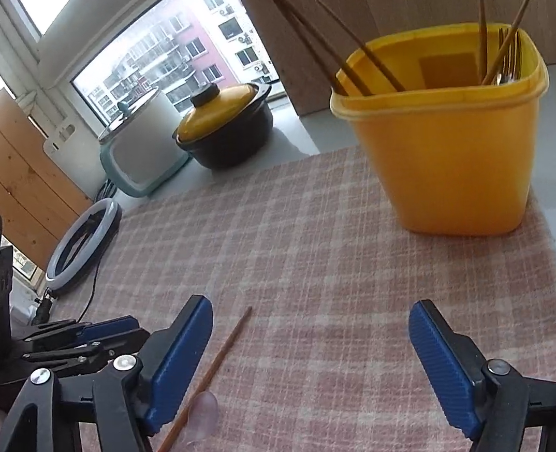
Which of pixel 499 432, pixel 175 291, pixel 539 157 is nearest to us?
pixel 499 432

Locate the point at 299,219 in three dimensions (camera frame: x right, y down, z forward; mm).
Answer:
(23, -7, 346)

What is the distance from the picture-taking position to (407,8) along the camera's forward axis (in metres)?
0.333

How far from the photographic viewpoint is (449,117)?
145 millimetres

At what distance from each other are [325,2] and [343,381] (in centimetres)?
45.5

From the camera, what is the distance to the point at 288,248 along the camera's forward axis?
328 millimetres

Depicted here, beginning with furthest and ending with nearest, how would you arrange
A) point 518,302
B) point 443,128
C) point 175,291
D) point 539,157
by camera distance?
point 175,291 → point 539,157 → point 518,302 → point 443,128

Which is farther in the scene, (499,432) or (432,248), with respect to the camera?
(432,248)

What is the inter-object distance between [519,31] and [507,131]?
0.093 m

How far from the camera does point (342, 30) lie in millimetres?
387

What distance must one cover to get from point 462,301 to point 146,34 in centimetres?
74.4

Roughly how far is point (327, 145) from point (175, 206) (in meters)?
0.270

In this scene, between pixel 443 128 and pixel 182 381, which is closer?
pixel 182 381

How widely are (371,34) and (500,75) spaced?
0.857ft

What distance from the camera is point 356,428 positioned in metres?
0.183

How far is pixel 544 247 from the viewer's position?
7.17 inches

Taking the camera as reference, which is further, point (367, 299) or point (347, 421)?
point (367, 299)

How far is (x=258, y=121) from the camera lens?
0.471m

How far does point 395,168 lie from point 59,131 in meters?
0.856

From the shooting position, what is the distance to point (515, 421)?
46mm

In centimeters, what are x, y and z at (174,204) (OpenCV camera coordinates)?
(-17.7, -3.5, 51.9)

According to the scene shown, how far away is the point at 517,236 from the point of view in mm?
203

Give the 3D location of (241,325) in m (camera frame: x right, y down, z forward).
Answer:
(-0.036, 0.095, 0.292)
